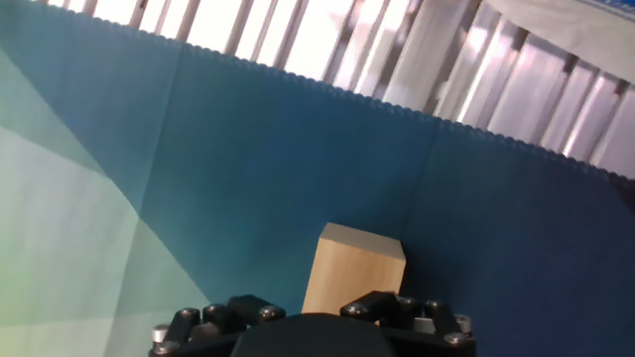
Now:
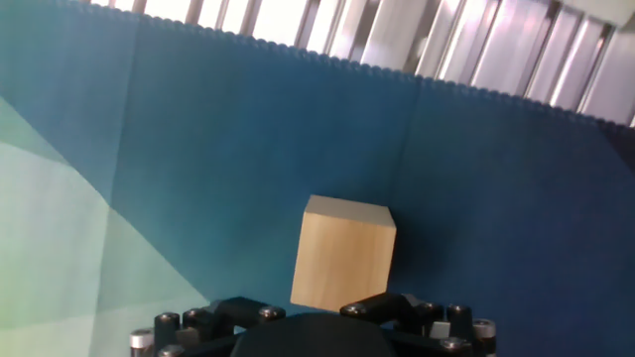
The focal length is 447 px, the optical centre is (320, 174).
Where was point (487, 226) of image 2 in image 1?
[495, 266]
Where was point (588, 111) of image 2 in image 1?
[601, 164]
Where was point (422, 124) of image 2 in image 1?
[437, 163]
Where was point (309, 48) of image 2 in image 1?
[335, 84]
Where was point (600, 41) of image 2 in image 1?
[615, 97]
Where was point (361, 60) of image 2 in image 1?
[383, 99]
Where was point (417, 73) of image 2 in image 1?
[436, 115]
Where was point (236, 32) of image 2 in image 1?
[269, 65]
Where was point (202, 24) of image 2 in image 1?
[239, 55]
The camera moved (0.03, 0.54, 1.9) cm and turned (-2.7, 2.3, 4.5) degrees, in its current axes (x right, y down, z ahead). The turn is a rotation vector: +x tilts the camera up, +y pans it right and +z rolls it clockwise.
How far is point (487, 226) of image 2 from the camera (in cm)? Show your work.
In image 1: (495, 266)
Lens distortion: small
With the camera's turn undone = (495, 266) rotated by (2.7, -2.3, -4.5) degrees = (479, 230)
Parallax in x = 479 - 487 = -8 px, too small to triangulate
Depth by eye ≈ 33.8 cm
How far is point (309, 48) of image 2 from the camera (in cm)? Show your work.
In image 1: (335, 84)
Lens distortion: small
With the camera's turn undone = (335, 84) rotated by (2.7, -2.3, -4.5) degrees = (309, 62)
Parallax in y = 62 - 48 = 14 px
Pixels from centre = 62 - 174 = -112 px
Depth = (focal length * move down - pixels from centre * move ahead) / parallax = (447 * 0.54 - (-112) * 1.9) / 14 = (241.38 - (-212.8)) / 14 = 454.18 / 14 = 32.4 cm
